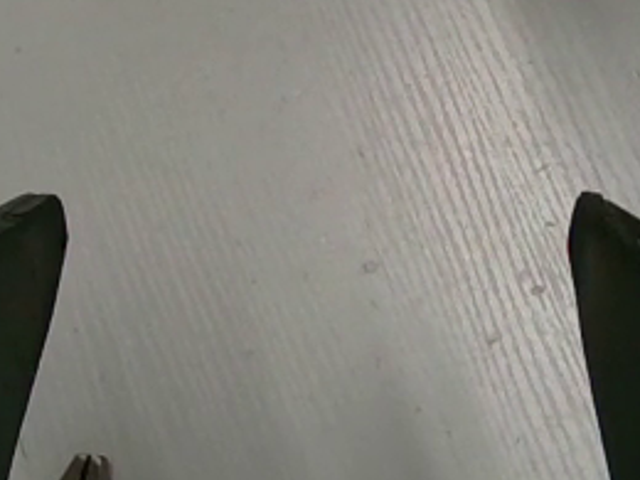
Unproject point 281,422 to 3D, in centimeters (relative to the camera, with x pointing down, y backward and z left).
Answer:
(5.8, -32.4, 1.2)

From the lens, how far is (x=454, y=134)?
1.088ft

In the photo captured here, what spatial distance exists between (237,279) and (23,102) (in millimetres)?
102

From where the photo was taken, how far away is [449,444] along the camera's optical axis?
318 millimetres

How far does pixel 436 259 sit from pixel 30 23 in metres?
0.17

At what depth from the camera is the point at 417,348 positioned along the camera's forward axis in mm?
323

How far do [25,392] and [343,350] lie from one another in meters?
0.19

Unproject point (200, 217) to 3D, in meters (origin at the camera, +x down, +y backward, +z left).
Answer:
(-0.008, -0.336, 0.041)

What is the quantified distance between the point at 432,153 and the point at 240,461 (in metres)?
0.12

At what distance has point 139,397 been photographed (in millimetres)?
330

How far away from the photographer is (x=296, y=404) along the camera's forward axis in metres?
0.33

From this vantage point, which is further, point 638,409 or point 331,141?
point 331,141

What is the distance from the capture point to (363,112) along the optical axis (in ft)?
1.10

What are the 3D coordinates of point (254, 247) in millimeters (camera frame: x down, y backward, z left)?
(2, -333, 22)

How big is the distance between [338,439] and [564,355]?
0.257 ft

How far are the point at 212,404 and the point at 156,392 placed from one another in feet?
0.06

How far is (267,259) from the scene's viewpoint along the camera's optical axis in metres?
0.33

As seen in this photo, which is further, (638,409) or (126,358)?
(126,358)

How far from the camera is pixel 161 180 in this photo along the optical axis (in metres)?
0.34

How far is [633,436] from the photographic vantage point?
12.1 centimetres
